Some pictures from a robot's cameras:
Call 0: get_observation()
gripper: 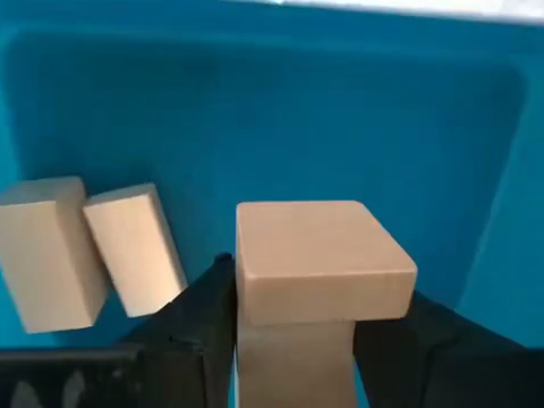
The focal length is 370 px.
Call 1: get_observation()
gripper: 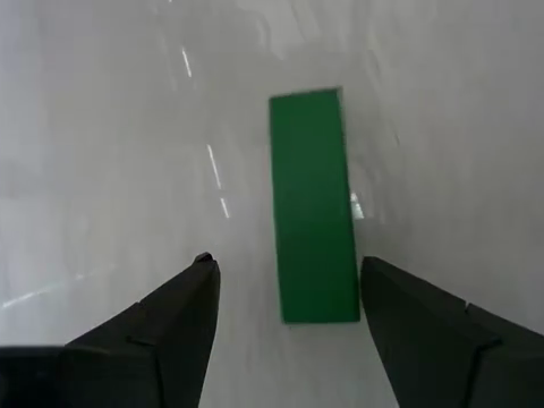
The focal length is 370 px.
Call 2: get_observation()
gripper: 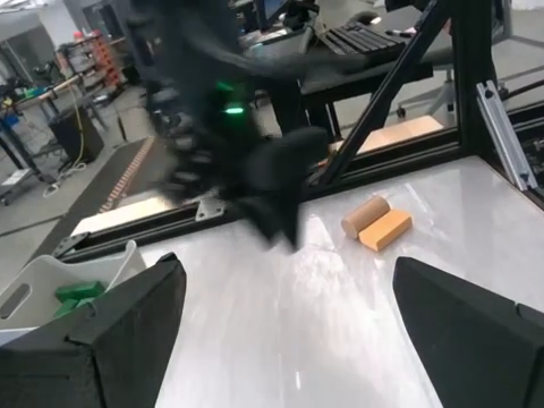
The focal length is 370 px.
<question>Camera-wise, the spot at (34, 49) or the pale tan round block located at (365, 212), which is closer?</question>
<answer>The pale tan round block located at (365, 212)</answer>
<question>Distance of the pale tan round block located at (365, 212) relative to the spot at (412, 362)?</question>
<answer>About 7.8 inches</answer>
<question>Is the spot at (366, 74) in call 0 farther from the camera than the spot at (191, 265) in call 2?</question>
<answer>No</answer>
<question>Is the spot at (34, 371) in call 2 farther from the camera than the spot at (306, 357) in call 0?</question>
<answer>No</answer>
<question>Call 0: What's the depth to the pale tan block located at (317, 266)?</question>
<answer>About 2.6 inches</answer>
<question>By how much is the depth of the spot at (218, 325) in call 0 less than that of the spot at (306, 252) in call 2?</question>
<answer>16.2 inches</answer>
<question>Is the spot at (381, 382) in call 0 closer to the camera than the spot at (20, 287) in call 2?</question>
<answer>Yes</answer>
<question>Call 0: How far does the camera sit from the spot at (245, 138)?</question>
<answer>About 6.5 inches</answer>
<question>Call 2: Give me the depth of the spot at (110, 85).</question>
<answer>About 199.5 inches</answer>
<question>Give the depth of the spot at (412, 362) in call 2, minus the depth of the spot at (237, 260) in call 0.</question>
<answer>9.4 inches</answer>
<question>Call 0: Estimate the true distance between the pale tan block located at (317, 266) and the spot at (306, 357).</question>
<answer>About 1.1 inches</answer>
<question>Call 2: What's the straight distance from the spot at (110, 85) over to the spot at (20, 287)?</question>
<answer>About 207.1 inches</answer>
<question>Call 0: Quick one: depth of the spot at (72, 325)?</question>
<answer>About 6.0 inches</answer>
